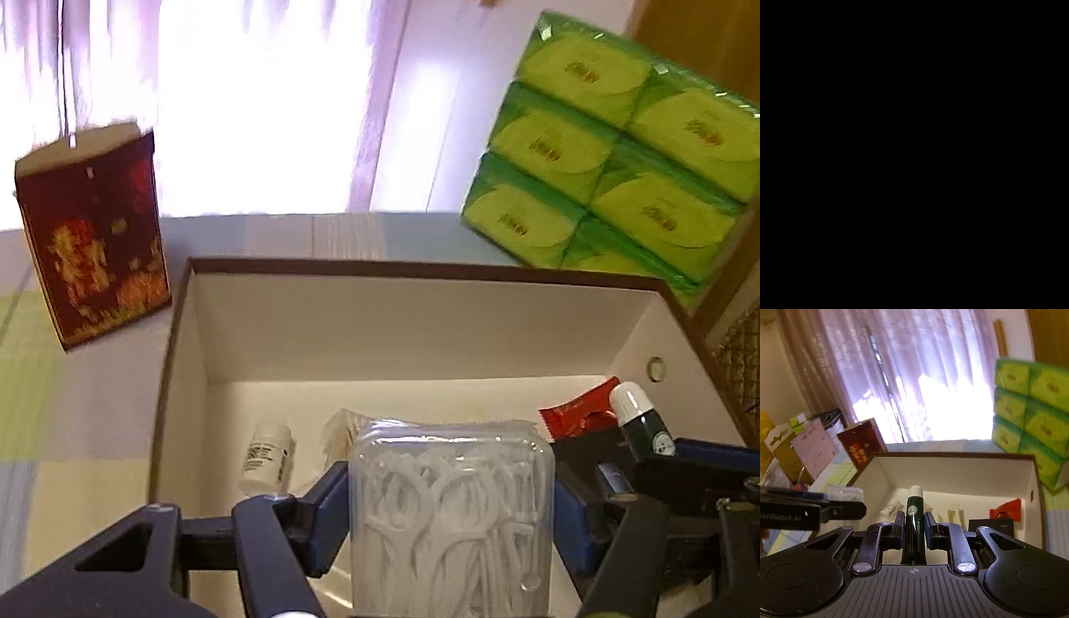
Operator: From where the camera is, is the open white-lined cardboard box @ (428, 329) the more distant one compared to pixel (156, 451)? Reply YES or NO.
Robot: YES
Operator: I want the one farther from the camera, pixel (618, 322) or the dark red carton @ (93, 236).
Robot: pixel (618, 322)
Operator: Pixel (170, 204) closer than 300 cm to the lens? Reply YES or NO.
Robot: YES
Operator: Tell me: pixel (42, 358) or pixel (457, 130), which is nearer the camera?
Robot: pixel (42, 358)
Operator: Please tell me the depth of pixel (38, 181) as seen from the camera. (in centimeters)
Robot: 27.7 cm
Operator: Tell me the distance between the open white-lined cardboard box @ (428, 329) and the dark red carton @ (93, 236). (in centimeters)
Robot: 24.6 cm
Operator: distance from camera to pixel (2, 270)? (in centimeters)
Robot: 43.6 cm
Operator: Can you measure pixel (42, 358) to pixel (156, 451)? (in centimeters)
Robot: 23.6 cm
